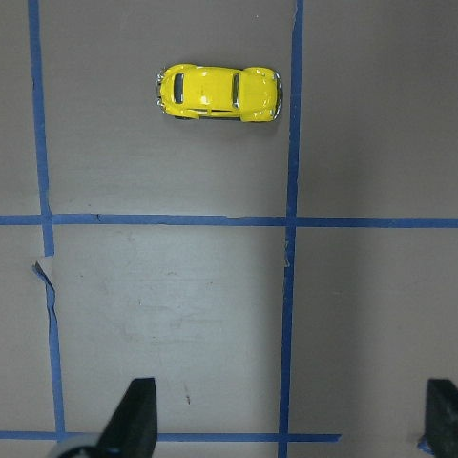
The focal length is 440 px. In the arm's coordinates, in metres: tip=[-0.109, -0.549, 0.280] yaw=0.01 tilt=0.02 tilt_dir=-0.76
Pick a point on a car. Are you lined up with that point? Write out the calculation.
Car: pixel (192, 91)
Spot straight below the gripper: (263, 251)
Offset right in the picture ~ -0.061 m
Offset up in the picture ~ 0.150 m
Picture right, in the arm's axes = (cos(yaw), sin(yaw)) = (cos(0.01), sin(0.01)) = (1.000, 0.010)
Picture up, in the arm's axes = (-sin(yaw), cos(yaw)) = (-0.010, 1.000)
Move = offset right * picture right + offset up * picture up = -0.061 * (1.000, 0.010) + 0.150 * (-0.010, 1.000) = (-0.062, 0.149) m
Target = tip + move = (-0.109, -0.549) + (-0.062, 0.149) = (-0.171, -0.400) m
Length of the move = sqrt((-0.062)**2 + 0.149**2) = 0.161 m
Lined up (within 0.02 m)? 0.161 >= 0.02, so no
